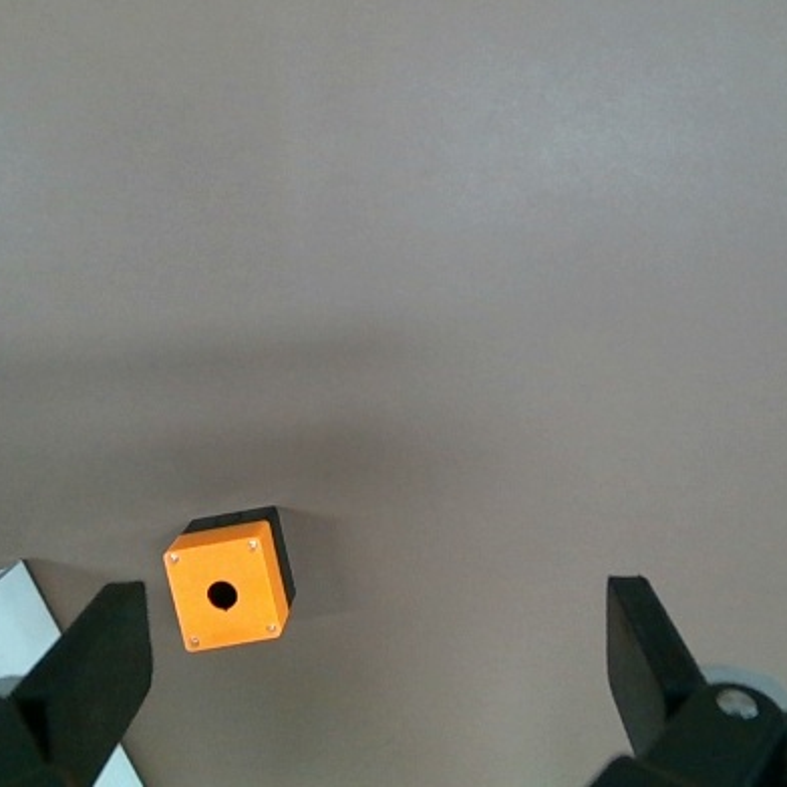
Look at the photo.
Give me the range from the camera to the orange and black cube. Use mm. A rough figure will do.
558 mm
